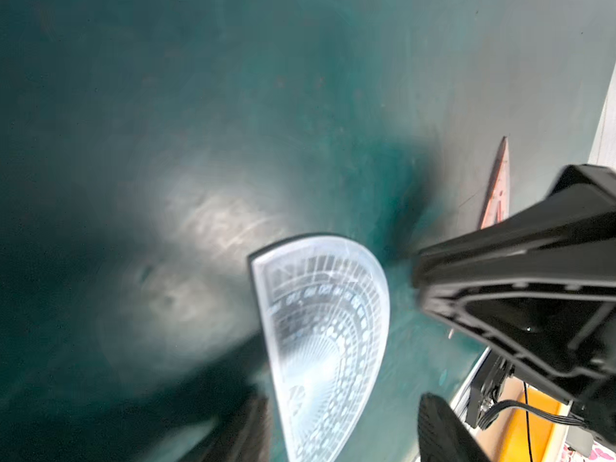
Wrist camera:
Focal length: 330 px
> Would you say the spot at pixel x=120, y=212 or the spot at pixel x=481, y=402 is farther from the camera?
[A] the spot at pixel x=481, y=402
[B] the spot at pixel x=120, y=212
[A] the spot at pixel x=481, y=402
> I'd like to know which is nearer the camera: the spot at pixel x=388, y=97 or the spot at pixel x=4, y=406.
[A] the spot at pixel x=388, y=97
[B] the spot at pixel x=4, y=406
[B] the spot at pixel x=4, y=406
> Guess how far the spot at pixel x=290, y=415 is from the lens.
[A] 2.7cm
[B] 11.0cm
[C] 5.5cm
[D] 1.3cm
[B] 11.0cm
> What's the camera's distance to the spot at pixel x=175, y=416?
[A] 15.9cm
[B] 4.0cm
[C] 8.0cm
[C] 8.0cm
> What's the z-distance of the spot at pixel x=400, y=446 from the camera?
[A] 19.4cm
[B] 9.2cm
[A] 19.4cm
